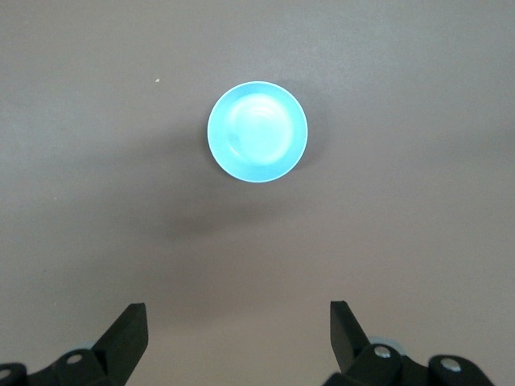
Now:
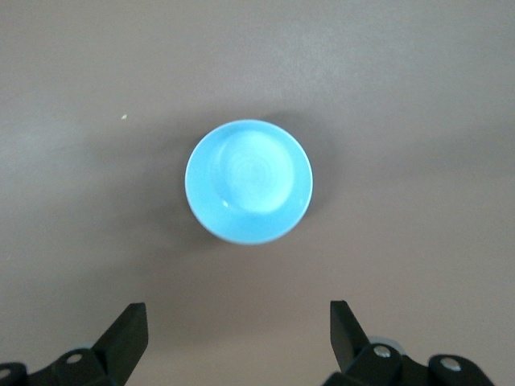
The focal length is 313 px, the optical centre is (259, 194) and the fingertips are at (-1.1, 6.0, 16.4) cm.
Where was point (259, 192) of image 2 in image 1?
[264, 145]
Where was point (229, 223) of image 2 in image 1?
[239, 168]
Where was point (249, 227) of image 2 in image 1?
[254, 171]
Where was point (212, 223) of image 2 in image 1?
[225, 165]
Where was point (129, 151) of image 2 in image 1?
[160, 109]
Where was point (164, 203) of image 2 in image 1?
[187, 149]
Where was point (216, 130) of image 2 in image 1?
[233, 89]
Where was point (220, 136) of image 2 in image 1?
[235, 94]
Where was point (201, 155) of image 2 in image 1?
[220, 109]
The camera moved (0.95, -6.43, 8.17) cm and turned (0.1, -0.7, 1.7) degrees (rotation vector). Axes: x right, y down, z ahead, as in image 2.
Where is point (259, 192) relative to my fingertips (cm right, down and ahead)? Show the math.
Same point in image 1: (264, 145)
Lens distortion: small
Without the rotation = (264, 145) rotated by (-0.1, 0.7, -1.7) degrees = (266, 145)
Parallax in y = 145 - 192 = -47 px
Pixels from centre = 145 - 194 = -49 px
Depth = (focal length × move down - pixels from centre × move ahead) / parallax = (313 × (-6.43) - (-49) × 8.17) / (-47) = (-2012.59 - (-400.33)) / (-47) = -1612.26 / (-47) = 34.3 cm
Right of the camera = (x - centre x) × depth / focal length = (259 - 259) × 34.3 / 313 = 0.0 cm
Down from the camera = (y - centre y) × depth / focal length = (192 - 194) × 34.3 / 313 = -0.2 cm
Offset = (right, down, depth) - fingertips = (0.0, -0.2, 34.3) - (-1.1, 6.0, 16.4) = (1.1, -6.2, 17.9) cm
Between the fingers? no
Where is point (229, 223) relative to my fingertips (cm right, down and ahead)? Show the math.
Same point in image 1: (239, 168)
Lens distortion: small
Without the rotation = (239, 168) rotated by (-0.1, 0.7, -1.7) degrees = (242, 169)
Parallax in y = 169 - 223 = -54 px
Pixels from centre = 169 - 194 = -25 px
Depth = (focal length × move down - pixels from centre × move ahead) / parallax = (313 × (-6.43) - (-25) × 8.17) / (-54) = (-2012.59 - (-204.25)) / (-54) = -1808.34 / (-54) = 33.5 cm
Right of the camera = (x - centre x) × depth / focal length = (229 - 259) × 33.5 / 313 = -3.2 cm
Down from the camera = (y - centre y) × depth / focal length = (223 - 194) × 33.5 / 313 = 3.1 cm
Offset = (right, down, depth) - fingertips = (-3.2, 3.1, 33.5) - (-1.1, 6.0, 16.4) = (-2.1, -2.9, 17.1) cm
Between the fingers? no
